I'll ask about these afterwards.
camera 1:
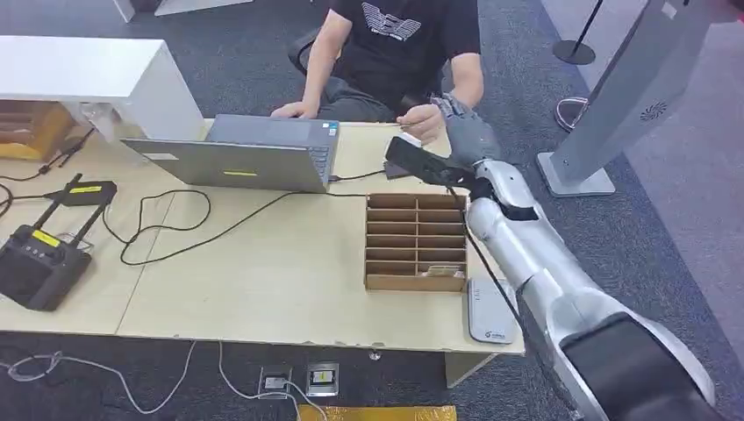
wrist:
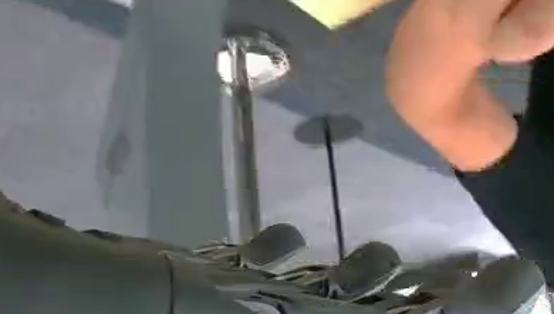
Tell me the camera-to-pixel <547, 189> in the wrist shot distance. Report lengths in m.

0.66 m

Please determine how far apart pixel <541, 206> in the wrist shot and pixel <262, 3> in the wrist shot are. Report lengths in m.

1.35 m

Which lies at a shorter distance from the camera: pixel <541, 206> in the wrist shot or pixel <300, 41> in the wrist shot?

Pixel <541, 206> in the wrist shot

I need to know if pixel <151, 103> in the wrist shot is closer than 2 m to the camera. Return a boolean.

True

